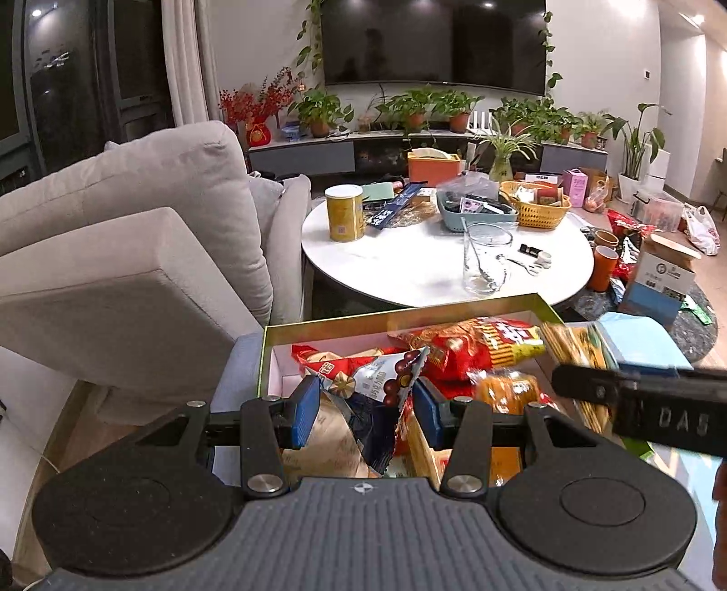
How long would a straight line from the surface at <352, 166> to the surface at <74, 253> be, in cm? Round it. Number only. 202
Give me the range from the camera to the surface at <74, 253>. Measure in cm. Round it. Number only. 26
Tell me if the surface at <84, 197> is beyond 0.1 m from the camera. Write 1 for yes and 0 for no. 1
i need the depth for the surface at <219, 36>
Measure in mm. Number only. 1559
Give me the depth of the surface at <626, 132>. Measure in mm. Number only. 1885
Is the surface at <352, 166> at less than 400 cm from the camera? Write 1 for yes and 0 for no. 1
